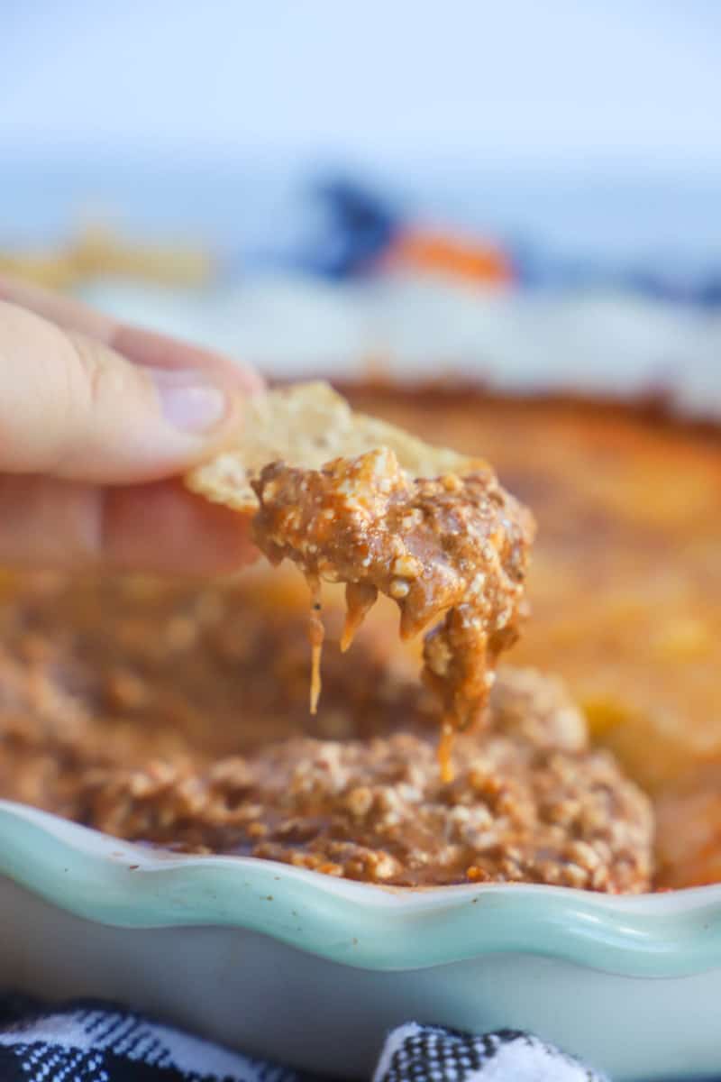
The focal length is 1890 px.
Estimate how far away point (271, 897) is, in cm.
23.6
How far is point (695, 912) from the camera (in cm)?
23.5
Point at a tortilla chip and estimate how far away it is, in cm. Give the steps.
Position in the image: (310, 444)
Opposite edges: (187, 474), (481, 459)
Size in the image = √((481 - 187)² + (474 - 459)²) = 294 px
Actual size ≈ 4.6 cm
Depth = focal length × actual size / size in the image = 1890 × 4.6 / 294 = 29.6 cm
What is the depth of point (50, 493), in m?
0.344
